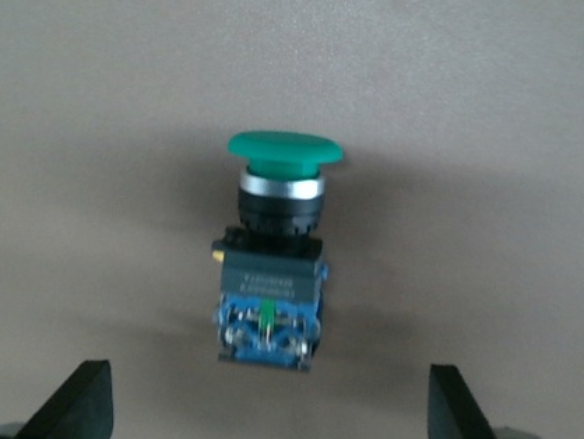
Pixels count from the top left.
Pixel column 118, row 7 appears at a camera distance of 197 millimetres.
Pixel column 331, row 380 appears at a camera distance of 217 millimetres.
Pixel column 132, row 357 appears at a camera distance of 224 millimetres.
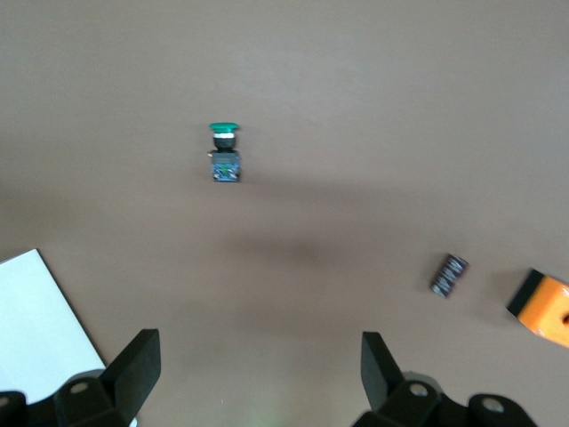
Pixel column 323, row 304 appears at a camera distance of 547 millimetres.
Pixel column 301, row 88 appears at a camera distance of 465 millimetres.
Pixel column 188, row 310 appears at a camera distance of 555 millimetres.
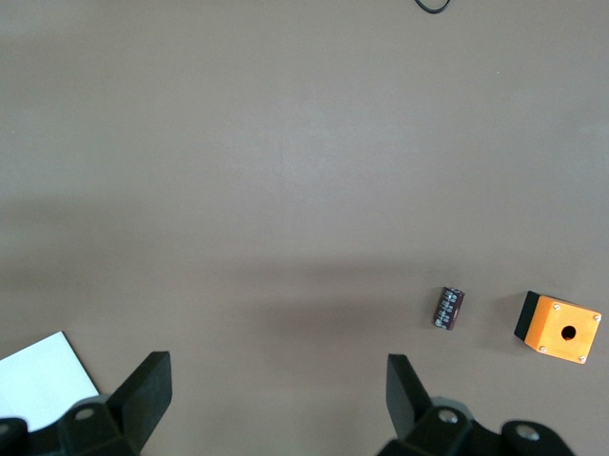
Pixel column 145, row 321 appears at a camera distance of 609 millimetres.
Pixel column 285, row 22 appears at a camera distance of 557 millimetres.
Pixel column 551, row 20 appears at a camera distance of 542 millimetres.
